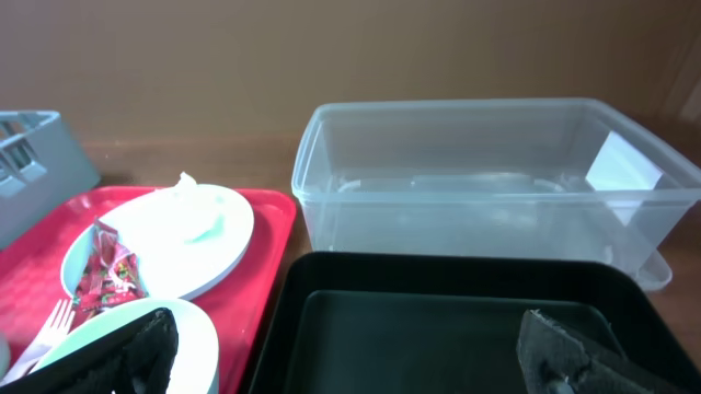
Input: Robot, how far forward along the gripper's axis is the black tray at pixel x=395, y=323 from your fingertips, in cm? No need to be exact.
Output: It's 15 centimetres.
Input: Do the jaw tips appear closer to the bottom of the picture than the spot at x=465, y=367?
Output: Nope.
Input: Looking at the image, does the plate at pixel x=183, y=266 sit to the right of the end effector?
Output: nope
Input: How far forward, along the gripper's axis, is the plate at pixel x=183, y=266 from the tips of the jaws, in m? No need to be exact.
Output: The plate at pixel x=183, y=266: 0.22 metres.
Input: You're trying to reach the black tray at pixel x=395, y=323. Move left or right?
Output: Should be right.
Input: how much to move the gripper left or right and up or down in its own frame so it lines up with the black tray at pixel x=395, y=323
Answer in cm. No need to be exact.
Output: It's 4 centimetres right and 14 centimetres down.
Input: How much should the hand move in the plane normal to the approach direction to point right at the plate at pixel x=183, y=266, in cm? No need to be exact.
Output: Shift 16 centimetres left and 14 centimetres down.
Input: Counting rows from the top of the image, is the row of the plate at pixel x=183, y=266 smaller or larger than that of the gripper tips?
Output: The row number is smaller for the plate at pixel x=183, y=266.
